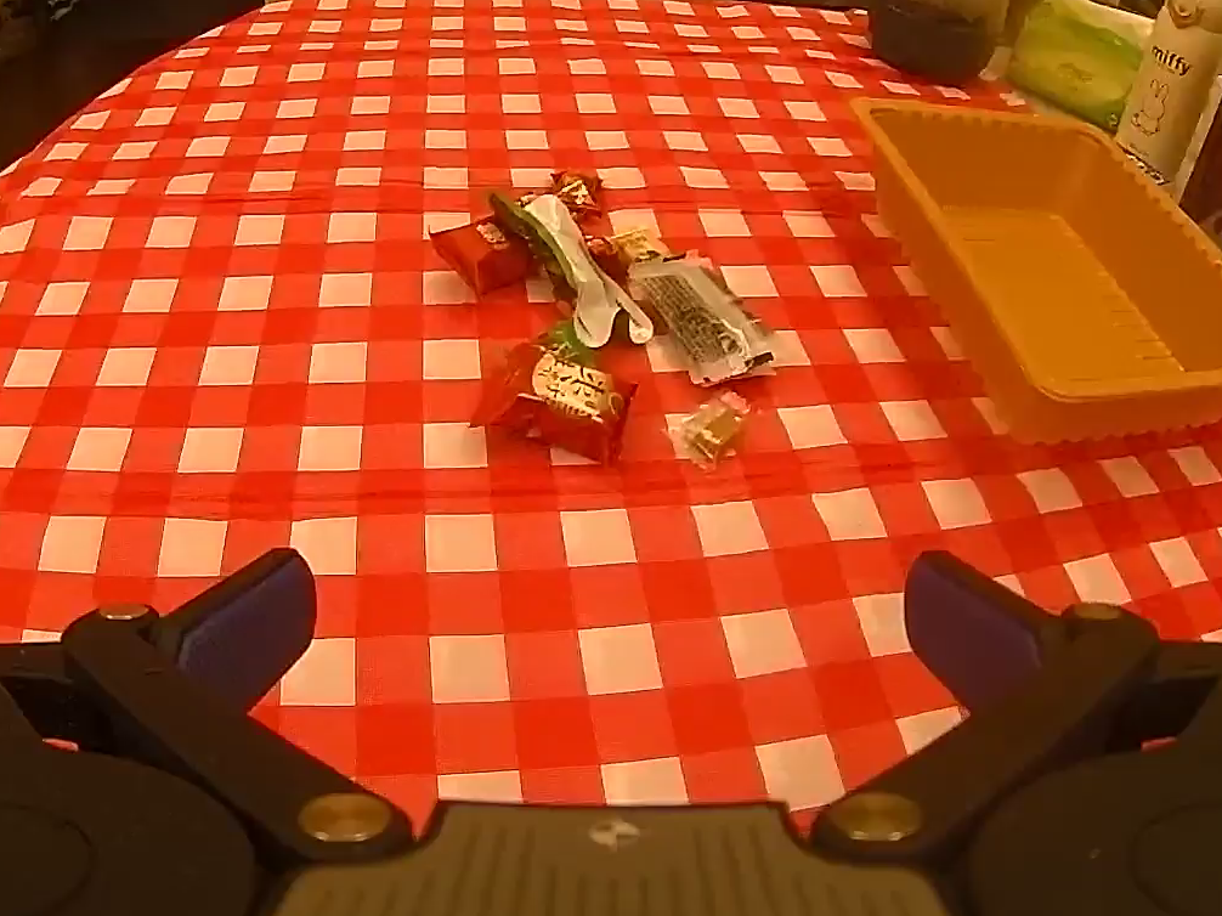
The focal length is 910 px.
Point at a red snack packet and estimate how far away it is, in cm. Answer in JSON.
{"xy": [550, 399], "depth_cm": 37.7}
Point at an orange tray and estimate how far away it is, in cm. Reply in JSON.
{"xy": [1091, 306], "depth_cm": 52.0}
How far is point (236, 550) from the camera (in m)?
0.332
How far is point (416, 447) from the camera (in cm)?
38.5
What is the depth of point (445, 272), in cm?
48.1
